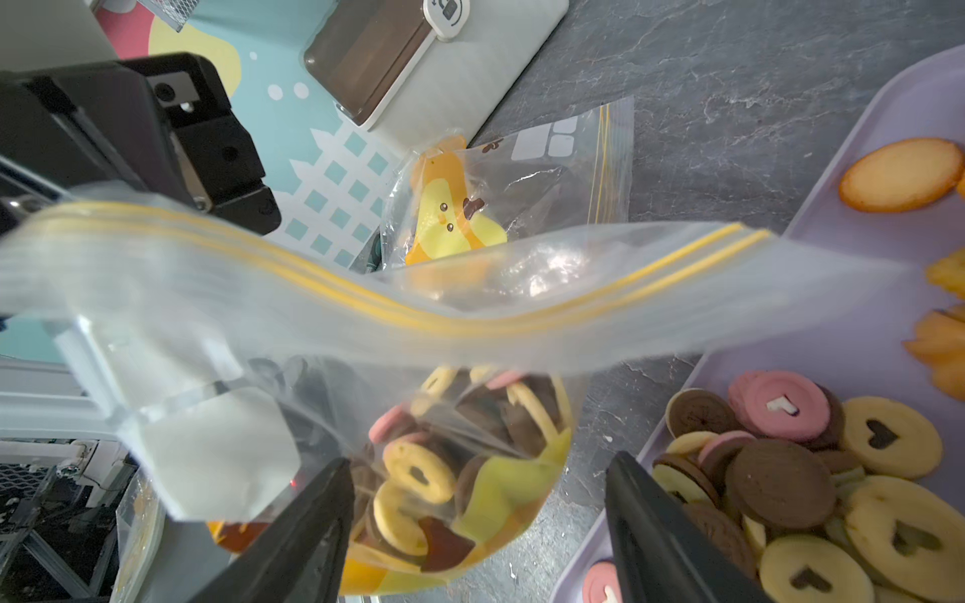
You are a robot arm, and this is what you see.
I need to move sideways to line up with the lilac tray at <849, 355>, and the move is 7.2 in to the right.
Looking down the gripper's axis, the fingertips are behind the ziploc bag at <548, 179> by 8.9 in.
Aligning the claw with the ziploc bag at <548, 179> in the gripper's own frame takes 2.3 in to the right and 1.6 in up.
